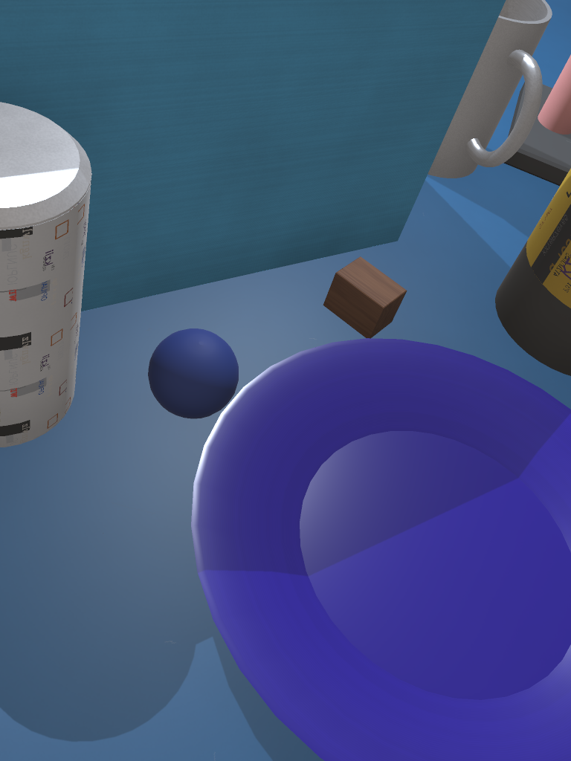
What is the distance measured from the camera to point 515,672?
313mm

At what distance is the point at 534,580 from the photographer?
34.3 centimetres

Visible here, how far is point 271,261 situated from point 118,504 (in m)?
0.173

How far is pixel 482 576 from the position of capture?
338 mm

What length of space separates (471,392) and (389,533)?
0.095 meters

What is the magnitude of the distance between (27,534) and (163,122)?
0.173m

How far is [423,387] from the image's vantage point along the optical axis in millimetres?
393

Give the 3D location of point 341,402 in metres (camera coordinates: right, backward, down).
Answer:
(0.026, -0.375, 0.010)

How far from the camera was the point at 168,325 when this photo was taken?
394 millimetres

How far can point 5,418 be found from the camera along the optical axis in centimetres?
30.8

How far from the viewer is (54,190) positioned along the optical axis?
0.250 m

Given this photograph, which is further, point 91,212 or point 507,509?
point 507,509

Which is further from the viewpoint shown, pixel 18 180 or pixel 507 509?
pixel 507 509

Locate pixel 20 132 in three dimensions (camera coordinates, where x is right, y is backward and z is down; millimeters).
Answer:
(-88, -265, -83)

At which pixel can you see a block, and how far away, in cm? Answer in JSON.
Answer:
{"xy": [364, 297], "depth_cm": 40.9}

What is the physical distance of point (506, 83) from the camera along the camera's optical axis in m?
0.502

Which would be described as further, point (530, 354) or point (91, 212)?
point (530, 354)

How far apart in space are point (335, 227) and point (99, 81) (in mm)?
178
